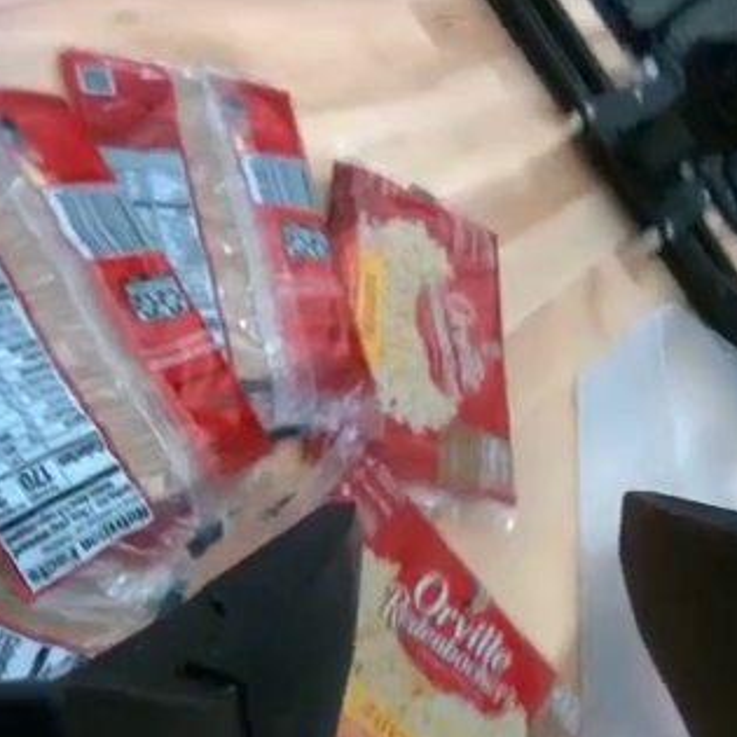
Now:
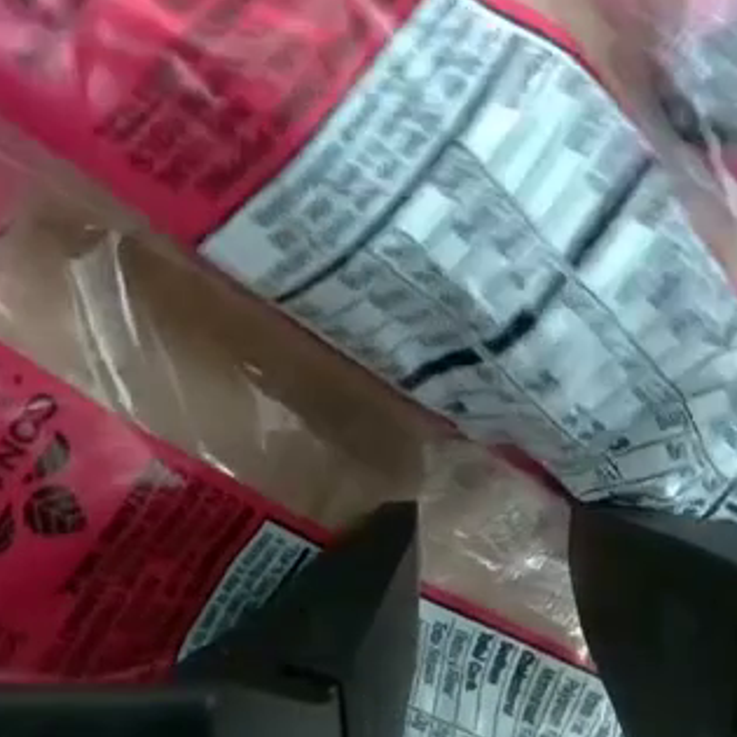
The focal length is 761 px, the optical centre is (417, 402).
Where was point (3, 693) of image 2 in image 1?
on the gripper
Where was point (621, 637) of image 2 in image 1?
on the gripper
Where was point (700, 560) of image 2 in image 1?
on the gripper
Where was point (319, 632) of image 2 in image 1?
on the gripper
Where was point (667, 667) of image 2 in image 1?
on the gripper
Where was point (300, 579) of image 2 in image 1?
on the gripper
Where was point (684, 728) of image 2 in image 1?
on the gripper
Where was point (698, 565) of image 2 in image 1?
on the gripper
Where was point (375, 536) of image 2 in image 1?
on the gripper
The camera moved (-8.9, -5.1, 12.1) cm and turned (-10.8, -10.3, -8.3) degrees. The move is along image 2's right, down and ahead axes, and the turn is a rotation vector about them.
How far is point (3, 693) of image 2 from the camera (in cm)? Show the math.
Same point in image 1: it moves with the camera, so can't triangulate
Estimated depth ≈ 3.6 cm
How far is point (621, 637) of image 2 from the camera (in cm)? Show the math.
Same point in image 1: it moves with the camera, so can't triangulate
Estimated depth ≈ 8.5 cm
